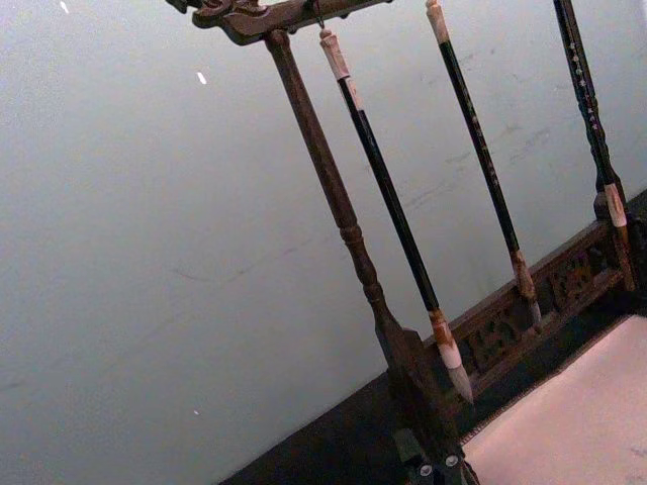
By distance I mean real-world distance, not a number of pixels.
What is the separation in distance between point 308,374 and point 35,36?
37.7 centimetres

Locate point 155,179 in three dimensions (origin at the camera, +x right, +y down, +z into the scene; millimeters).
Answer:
(-146, -49, 341)

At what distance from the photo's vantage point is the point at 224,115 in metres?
0.352

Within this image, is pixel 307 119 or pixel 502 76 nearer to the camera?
pixel 307 119

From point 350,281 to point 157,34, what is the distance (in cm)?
28.6

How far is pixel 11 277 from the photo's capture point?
0.318 meters

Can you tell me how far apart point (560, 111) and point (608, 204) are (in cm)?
23.7

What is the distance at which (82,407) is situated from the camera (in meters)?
0.351

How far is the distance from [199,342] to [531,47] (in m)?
0.481

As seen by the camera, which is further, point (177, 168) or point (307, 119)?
point (177, 168)

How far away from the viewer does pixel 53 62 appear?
30.2cm

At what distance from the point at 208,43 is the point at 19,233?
0.219 meters

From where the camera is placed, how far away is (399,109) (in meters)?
0.408

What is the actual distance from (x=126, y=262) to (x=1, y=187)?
4.19 inches

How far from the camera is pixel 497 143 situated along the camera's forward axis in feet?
1.499

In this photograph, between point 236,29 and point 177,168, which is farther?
point 177,168

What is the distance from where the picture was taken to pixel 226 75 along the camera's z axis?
0.347 metres

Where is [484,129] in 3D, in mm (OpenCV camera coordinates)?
(179, -120, 446)

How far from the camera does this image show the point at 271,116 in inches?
14.43

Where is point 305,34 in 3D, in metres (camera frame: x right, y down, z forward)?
(-0.018, -0.186, 0.366)

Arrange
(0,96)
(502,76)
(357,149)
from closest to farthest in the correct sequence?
(0,96), (357,149), (502,76)

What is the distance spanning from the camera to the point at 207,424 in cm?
39.2

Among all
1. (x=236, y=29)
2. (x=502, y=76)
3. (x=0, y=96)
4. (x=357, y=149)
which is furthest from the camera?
(x=502, y=76)
